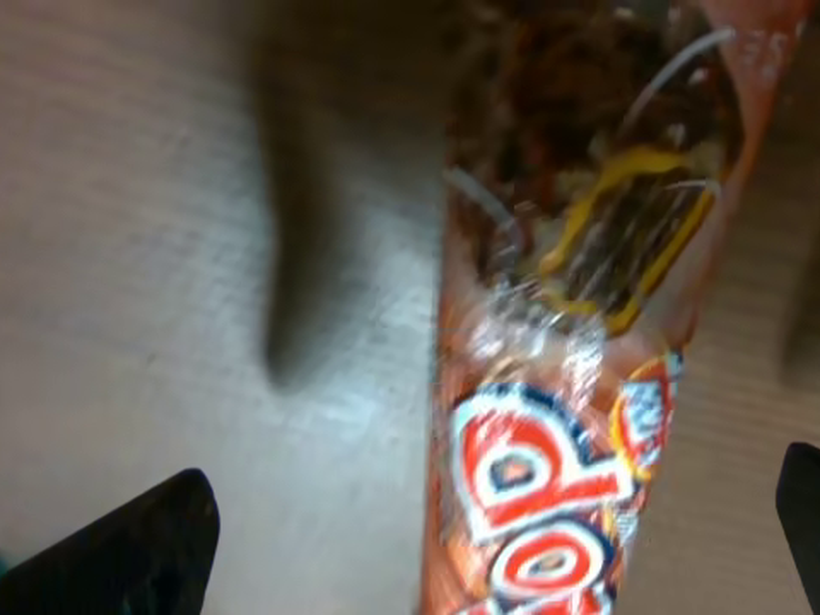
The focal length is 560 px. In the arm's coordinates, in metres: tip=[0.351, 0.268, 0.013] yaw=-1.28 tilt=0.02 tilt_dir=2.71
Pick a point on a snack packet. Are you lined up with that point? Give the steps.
Snack packet: at (557, 426)
Where the gripper would land: (480, 508)
Offset right in the picture ~ 0.011 m
Offset up in the picture ~ 0.026 m
Picture right, in the arm's axes = (cos(yaw), sin(yaw)) = (cos(-1.28), sin(-1.28)) = (0.287, -0.958)
Picture up, in the arm's axes = (-sin(yaw), cos(yaw)) = (0.958, 0.287)
Move = offset right * picture right + offset up * picture up = 0.011 * (0.287, -0.958) + 0.026 * (0.958, 0.287) = (0.028, -0.003) m
New position = tip + move = (0.351, 0.268) + (0.028, -0.003) = (0.379, 0.265) m
Length of the move = sqrt(0.028**2 + (-0.003)**2) = 0.028 m
Lined up (within 0.02 m)? 0.028 >= 0.02, so no
